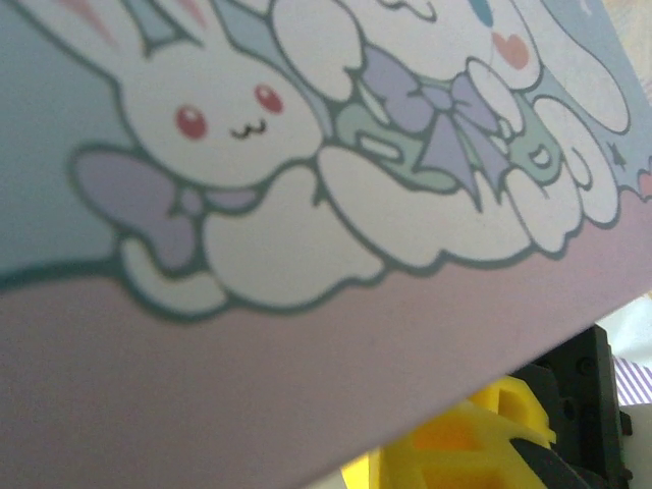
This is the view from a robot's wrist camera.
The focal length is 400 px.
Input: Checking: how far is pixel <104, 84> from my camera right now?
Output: 4.2 cm
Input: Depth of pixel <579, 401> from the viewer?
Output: 13.3 cm
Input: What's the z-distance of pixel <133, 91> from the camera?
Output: 4.3 cm
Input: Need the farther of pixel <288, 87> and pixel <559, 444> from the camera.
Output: pixel <559, 444>
